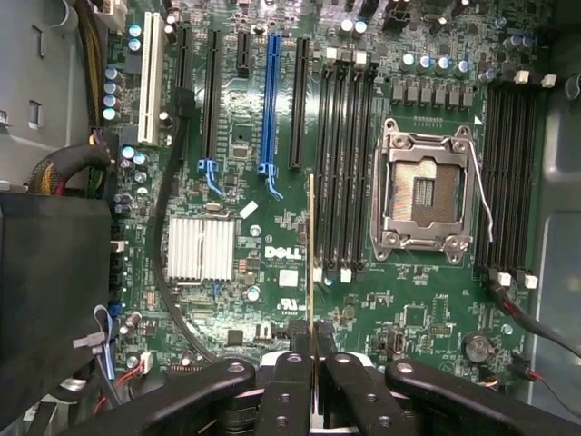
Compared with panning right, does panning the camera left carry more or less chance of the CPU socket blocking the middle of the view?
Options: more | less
less
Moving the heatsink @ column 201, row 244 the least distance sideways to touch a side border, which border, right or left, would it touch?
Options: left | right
left
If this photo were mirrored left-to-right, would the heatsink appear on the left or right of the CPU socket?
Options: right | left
right
